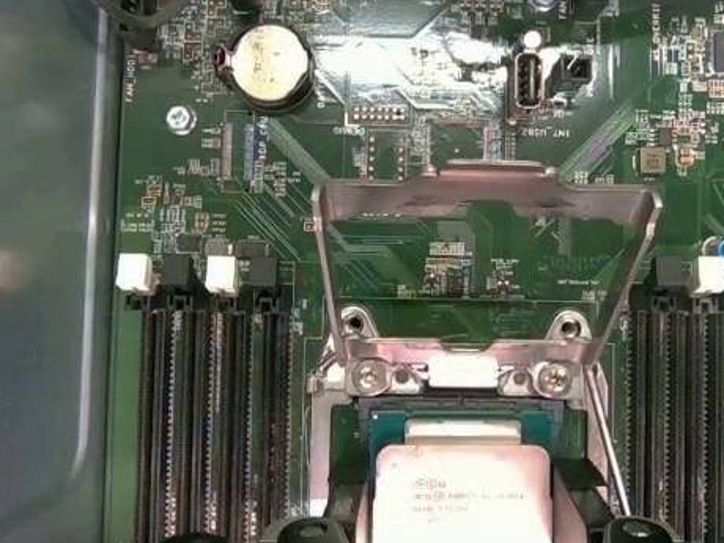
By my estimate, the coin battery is 15.9 cm from the camera.
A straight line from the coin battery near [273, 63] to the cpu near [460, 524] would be 12.2 cm long.
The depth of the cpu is 14.6 cm.
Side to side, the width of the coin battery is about 2.1 cm.
